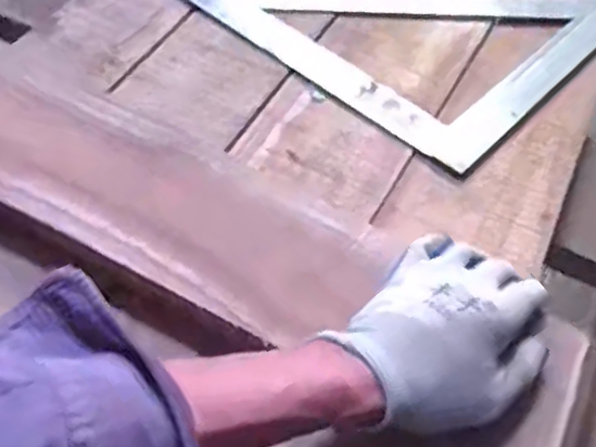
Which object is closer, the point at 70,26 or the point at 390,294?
the point at 390,294

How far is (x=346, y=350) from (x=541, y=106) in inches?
14.87

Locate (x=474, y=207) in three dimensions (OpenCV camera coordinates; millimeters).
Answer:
(145, -13, 589)

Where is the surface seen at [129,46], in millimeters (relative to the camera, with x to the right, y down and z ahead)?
(-163, -172, 687)

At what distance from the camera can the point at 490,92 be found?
678mm

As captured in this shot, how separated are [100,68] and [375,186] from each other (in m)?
0.284

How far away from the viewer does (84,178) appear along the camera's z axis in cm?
53.5

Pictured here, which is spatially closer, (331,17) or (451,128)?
(451,128)

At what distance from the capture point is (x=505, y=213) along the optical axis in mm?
588

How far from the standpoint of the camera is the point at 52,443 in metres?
0.281

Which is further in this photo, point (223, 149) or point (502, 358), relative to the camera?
point (223, 149)

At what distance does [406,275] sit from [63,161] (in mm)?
271

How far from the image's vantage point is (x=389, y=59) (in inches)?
27.49

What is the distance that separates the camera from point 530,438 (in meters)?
0.430

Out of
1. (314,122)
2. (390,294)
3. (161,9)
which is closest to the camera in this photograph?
(390,294)

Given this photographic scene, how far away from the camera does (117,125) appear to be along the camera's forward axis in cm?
56.0

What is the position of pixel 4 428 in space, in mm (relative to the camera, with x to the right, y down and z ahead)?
(-112, 78, 275)

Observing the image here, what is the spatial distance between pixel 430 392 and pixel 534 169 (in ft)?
0.975

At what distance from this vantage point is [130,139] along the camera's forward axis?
21.86 inches

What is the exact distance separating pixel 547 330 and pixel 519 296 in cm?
2.8

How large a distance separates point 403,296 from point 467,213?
6.27 inches

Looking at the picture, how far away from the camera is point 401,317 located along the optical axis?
0.436m

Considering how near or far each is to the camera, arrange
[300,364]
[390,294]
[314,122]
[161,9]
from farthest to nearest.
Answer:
[161,9], [314,122], [390,294], [300,364]
